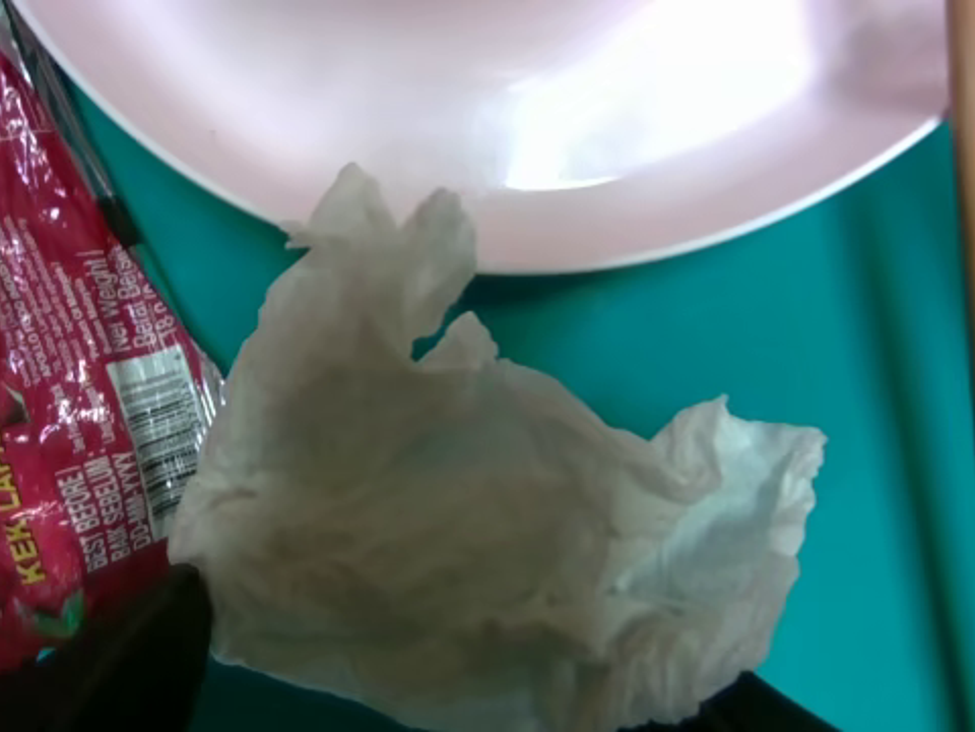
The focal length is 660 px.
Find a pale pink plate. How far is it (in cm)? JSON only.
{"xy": [636, 125], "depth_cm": 11.2}
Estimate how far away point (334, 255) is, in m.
0.10
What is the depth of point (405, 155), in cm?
11.3
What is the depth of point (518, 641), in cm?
8.8
